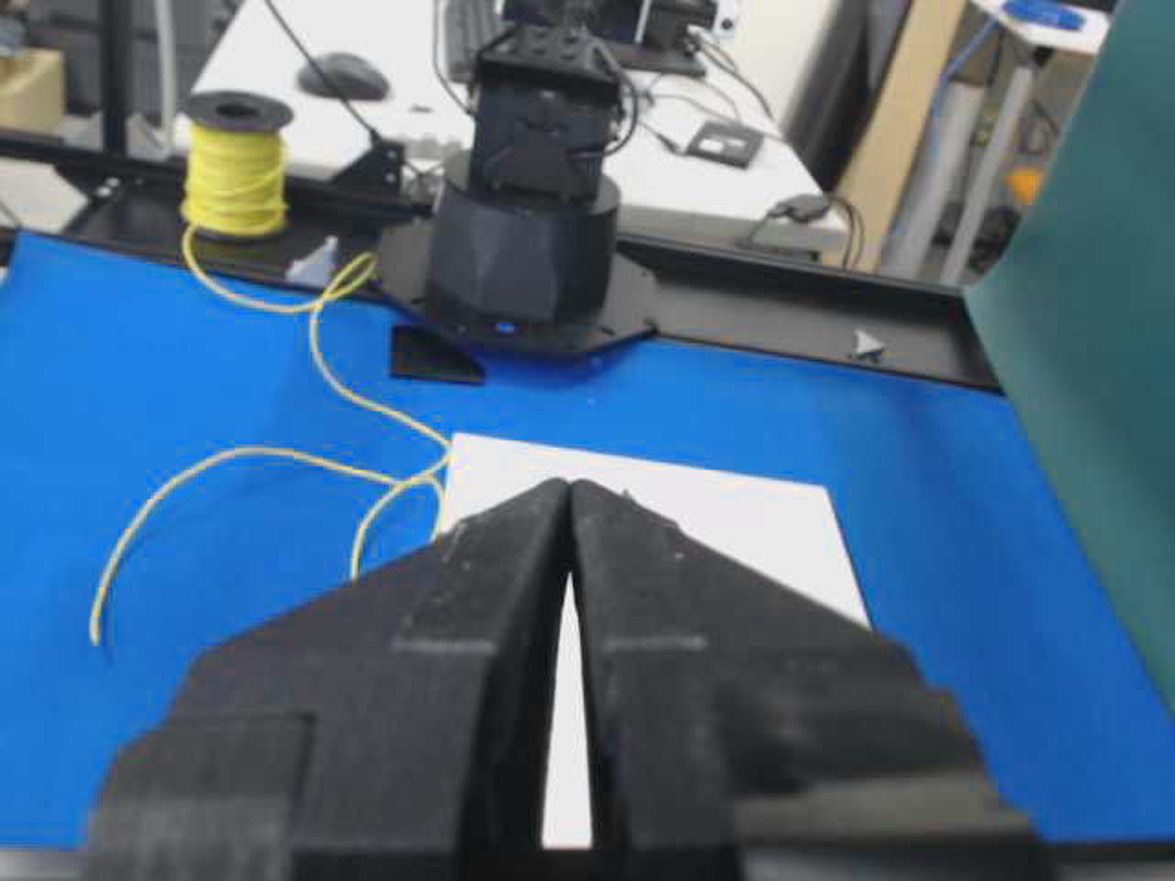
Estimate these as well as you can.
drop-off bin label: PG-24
Let me know the depth of the yellow solder spool near [237, 156]. A rough figure will do.
About 799 mm
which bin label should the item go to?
PG-24
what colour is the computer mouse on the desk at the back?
dark grey or black
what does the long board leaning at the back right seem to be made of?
it looks like it's made of wood.
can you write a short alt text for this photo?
a black gripper points over a blue work surface with a white square on it, with a robot base and a cluttered desk behind.
From this photo, how wide is the yellow solder spool near [237, 156]? A rough figure will do.
About 64 mm
